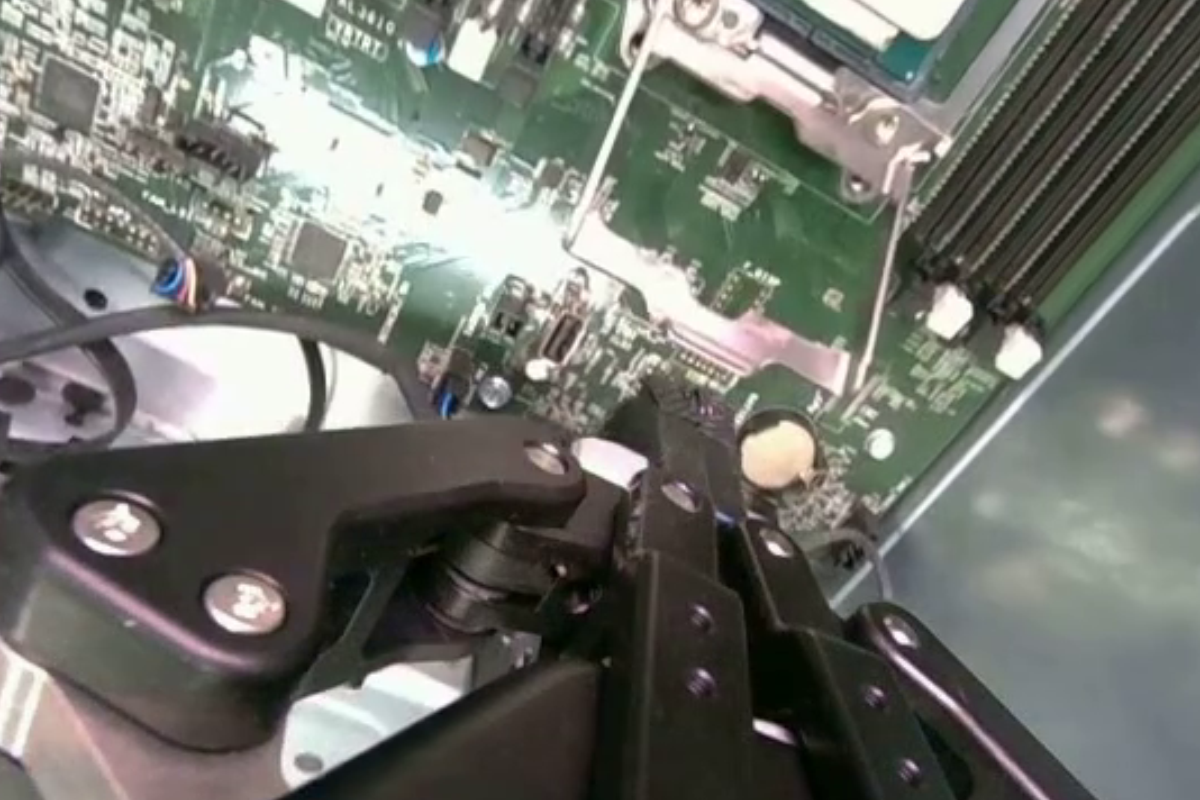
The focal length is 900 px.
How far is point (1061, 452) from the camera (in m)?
0.200
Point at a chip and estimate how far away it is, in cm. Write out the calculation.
Position in the image: (66, 97)
Endpoints: (58, 125), (77, 67)
Size in pixels = √((77 - 58)² + (125 - 67)²) = 61 px
Physical size ≈ 1.3 cm
Distance = focal length × physical size / size in pixels = 900 × 1.3 / 61 = 19.2 cm
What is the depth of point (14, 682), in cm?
6.7
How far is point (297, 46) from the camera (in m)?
0.182
